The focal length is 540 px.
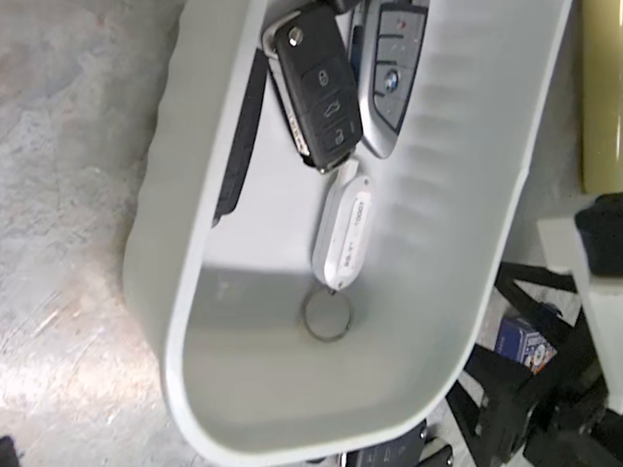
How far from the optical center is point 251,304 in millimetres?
250

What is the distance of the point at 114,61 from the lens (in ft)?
0.58

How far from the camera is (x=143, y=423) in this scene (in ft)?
0.76

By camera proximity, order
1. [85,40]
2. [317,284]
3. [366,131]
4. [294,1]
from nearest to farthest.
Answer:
[85,40] → [294,1] → [366,131] → [317,284]

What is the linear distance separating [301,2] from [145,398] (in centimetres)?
16.7

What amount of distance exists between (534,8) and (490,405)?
0.638ft

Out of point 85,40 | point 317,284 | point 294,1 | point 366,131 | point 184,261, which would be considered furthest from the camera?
point 317,284

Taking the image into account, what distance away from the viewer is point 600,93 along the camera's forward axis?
0.39 meters

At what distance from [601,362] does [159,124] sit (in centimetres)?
23.6

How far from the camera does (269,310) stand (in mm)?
258

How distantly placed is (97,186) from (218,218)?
0.157 ft

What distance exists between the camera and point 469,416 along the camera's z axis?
0.34 m

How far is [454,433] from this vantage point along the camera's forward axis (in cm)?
41.6

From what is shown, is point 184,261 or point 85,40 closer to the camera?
point 184,261

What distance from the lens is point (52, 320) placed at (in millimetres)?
192

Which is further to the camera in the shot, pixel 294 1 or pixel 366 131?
pixel 366 131

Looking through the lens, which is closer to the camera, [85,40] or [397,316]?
[85,40]

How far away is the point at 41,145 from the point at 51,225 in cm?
2.7

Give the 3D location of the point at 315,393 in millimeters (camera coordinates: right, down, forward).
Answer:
(1, 63, 244)

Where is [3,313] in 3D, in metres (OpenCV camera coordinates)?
(-0.105, 0.024, 0.180)

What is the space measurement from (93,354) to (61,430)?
0.03 m

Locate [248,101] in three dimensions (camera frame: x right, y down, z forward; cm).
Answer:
(-2.4, -4.7, 19.8)

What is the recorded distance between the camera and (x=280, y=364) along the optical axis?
0.26m
